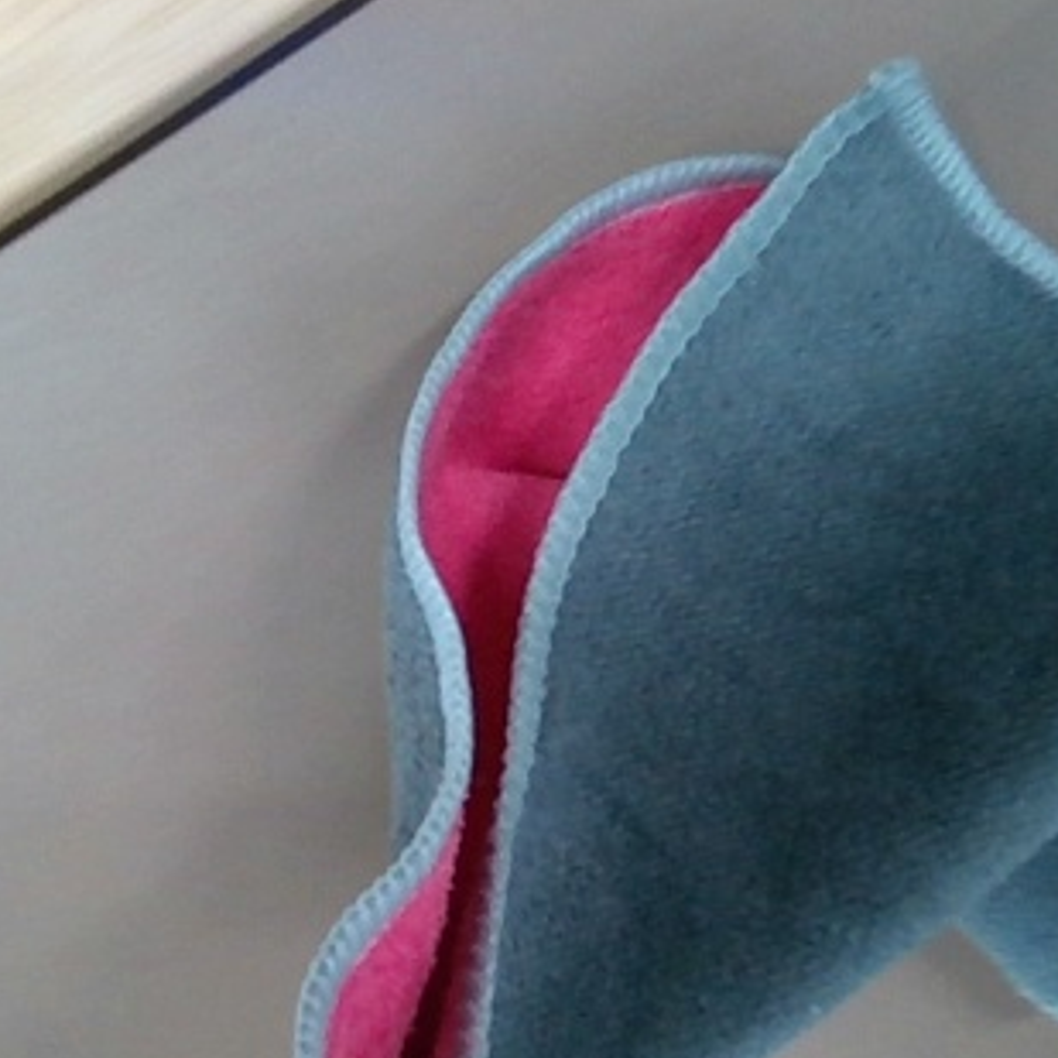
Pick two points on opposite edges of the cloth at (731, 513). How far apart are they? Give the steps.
Actual size ≈ 12.6 cm
Edges: (611, 189), (897, 956)
Size in pixels = √((897 - 611)² + (956 - 189)²) = 819 px
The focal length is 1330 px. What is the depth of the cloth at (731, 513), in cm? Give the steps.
Distance from the camera = focal length · actual size / size in pixels = 1330 · 12.6 / 819 = 20.5 cm
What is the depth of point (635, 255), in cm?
19.4
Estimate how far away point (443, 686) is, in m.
0.168
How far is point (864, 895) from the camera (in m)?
0.202
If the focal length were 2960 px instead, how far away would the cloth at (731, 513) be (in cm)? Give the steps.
Distance from the camera = focal length · actual size / size in pixels = 2960 · 12.6 / 819 = 45.5 cm
